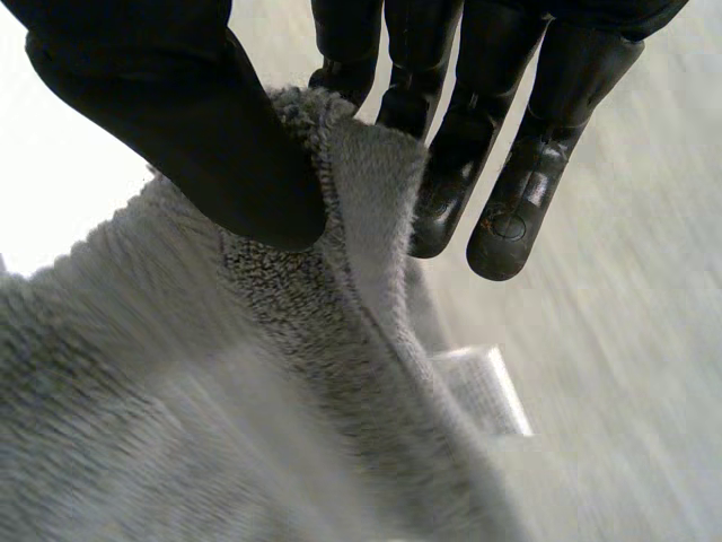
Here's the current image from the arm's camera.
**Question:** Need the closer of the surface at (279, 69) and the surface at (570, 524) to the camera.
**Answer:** That's the surface at (570, 524).

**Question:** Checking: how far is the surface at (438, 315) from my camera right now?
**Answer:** Looks like 23.0 in.

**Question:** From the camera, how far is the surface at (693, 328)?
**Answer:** The depth is 19.4 in.

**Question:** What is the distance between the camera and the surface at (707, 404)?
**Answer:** The depth is 19.3 in.

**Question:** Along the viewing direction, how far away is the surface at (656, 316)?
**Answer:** It's roughly 19.9 in from the lens.

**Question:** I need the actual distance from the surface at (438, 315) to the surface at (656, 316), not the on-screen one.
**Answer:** Best guess: 9.8 in.

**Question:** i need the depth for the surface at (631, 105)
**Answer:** Looks like 20.1 in.

